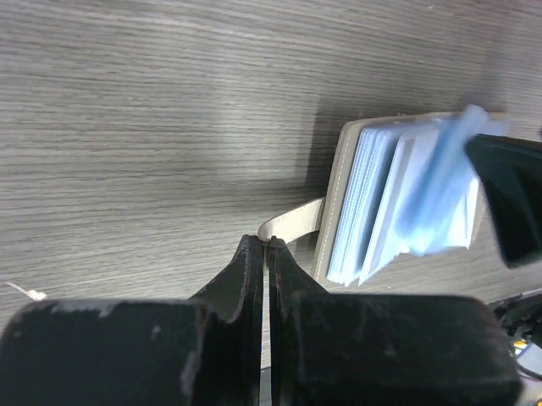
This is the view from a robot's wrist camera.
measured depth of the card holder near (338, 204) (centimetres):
17.5
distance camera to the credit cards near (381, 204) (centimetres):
17.8
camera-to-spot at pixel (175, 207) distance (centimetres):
16.3
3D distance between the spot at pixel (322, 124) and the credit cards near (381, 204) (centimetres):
5.3
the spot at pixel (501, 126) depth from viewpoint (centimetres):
22.3
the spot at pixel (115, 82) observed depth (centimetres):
12.9
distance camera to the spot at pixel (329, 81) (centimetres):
16.6
